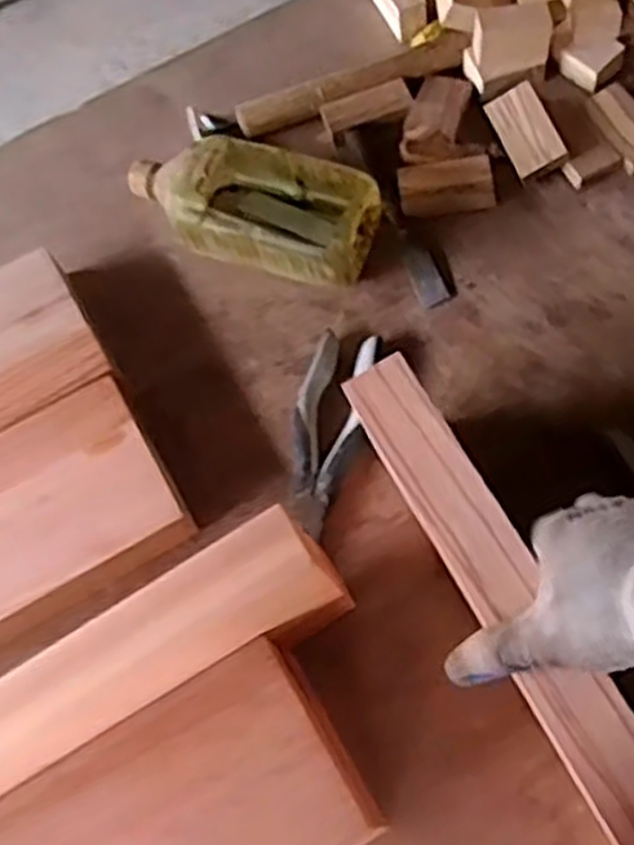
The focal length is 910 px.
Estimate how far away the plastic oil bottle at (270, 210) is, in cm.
76.9
